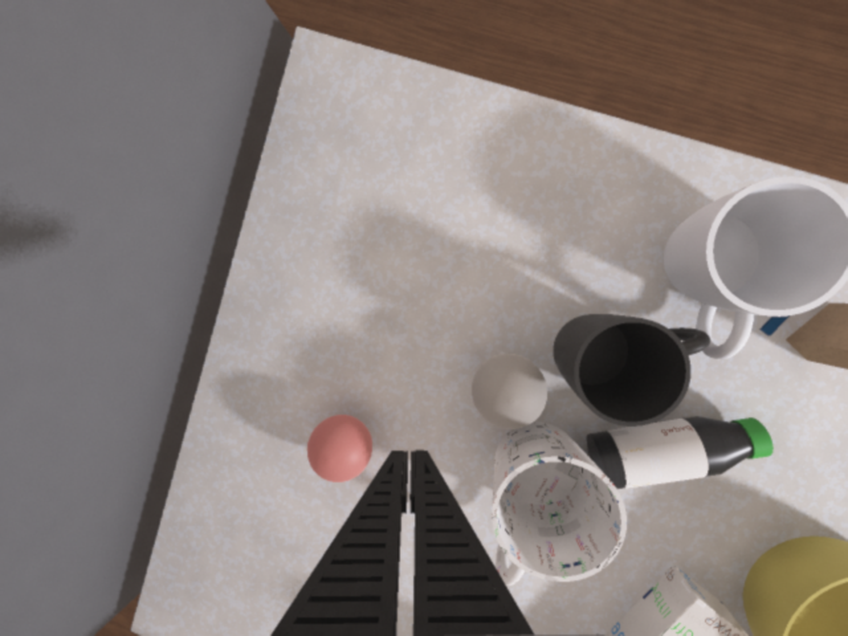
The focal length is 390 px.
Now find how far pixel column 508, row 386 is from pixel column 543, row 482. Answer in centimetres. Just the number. 11.6
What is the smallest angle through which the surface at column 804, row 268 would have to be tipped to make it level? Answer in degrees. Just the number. 86
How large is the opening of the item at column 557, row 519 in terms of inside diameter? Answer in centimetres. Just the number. 8.2
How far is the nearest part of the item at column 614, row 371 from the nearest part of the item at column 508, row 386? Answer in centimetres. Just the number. 1.4
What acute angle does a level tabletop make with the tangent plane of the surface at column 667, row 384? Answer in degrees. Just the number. 89
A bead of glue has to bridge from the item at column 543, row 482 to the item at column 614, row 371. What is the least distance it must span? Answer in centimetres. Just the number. 3.2
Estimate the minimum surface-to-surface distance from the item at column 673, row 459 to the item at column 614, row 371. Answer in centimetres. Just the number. 3.1
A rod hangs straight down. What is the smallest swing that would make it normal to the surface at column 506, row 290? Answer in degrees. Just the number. 0
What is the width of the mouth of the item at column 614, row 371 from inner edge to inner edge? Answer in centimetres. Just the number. 6.5
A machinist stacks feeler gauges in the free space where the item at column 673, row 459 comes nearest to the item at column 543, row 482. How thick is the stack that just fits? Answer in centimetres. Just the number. 0.4
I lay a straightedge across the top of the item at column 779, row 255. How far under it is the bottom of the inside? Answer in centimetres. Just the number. 7.0
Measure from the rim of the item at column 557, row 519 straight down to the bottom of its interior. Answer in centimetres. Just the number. 7.9
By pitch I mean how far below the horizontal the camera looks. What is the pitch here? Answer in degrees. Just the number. 82
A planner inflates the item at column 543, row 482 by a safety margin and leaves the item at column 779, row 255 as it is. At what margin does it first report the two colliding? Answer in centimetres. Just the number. 11.6
